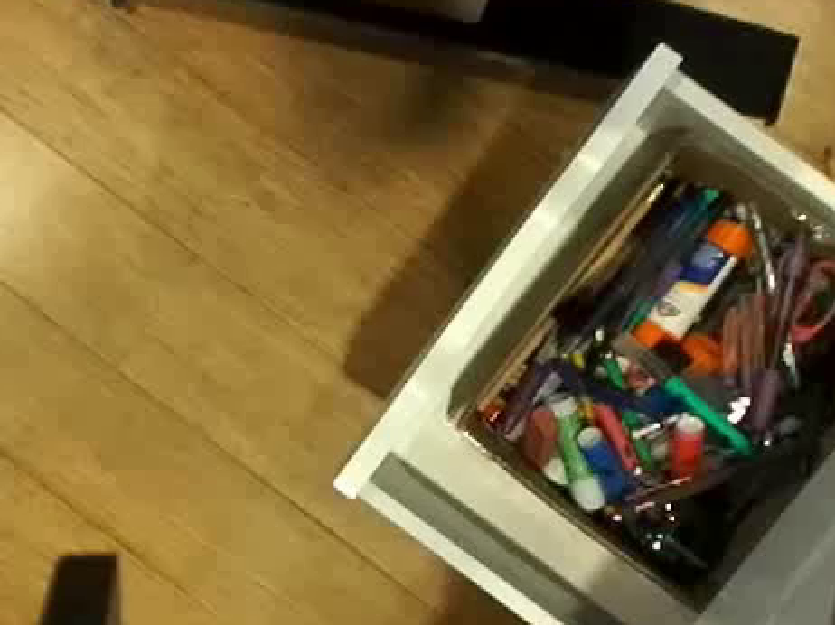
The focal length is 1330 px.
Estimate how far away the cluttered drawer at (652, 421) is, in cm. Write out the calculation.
Real size ≈ 31.6 cm
Opposite edges: (512, 609), (832, 183)
Size in pixels = √((832 − 512)² + (609 − 183)²) = 533 px
Depth = focal length × real size ÷ size in pixels = 1330 × 31.6 ÷ 533 = 78.9 cm
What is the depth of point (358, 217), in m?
1.231
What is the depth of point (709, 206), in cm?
85.3
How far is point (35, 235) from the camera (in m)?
1.261
